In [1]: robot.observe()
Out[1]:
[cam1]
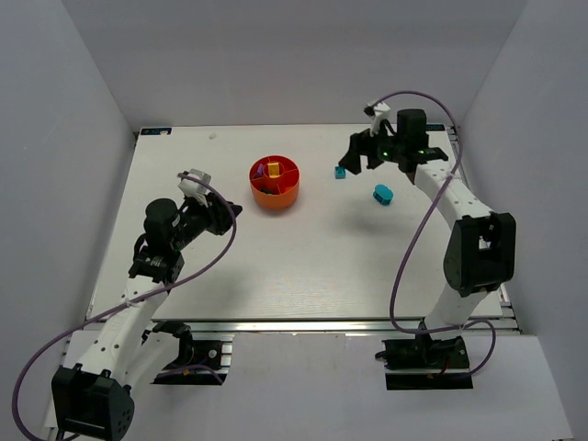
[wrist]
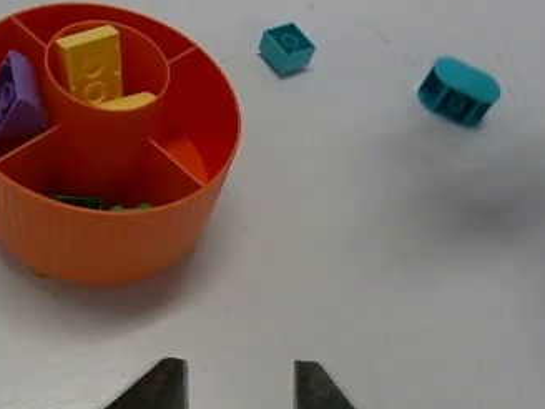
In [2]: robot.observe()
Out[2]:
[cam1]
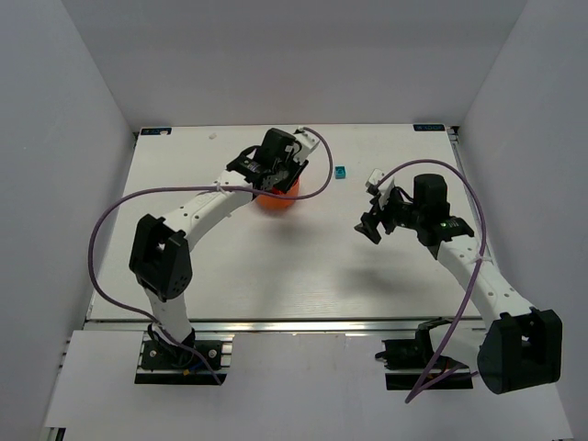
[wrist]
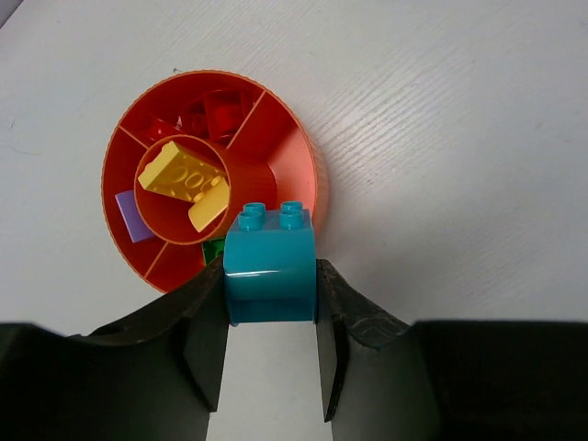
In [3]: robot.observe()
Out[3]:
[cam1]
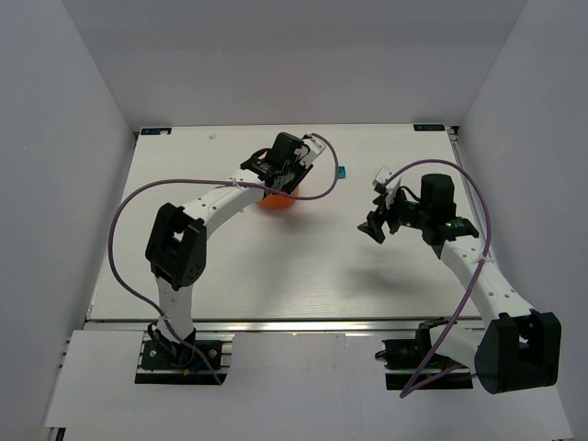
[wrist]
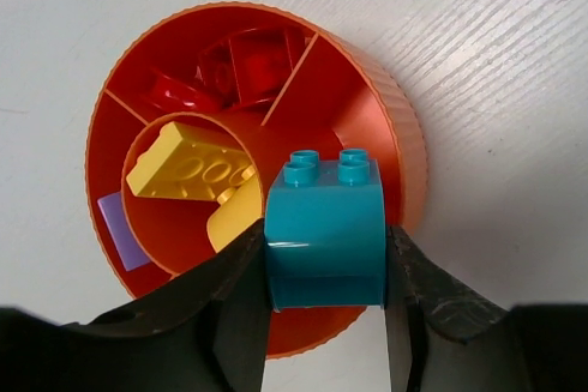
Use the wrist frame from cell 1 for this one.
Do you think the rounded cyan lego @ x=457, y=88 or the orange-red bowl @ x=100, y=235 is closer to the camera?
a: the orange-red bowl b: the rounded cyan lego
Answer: a
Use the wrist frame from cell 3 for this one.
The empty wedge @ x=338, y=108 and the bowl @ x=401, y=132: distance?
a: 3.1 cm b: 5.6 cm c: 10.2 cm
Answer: b
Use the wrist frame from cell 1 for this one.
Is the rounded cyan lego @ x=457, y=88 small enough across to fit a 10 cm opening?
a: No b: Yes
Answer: b
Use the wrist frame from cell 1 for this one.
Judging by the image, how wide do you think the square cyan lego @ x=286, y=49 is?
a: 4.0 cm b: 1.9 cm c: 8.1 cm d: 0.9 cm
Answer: a
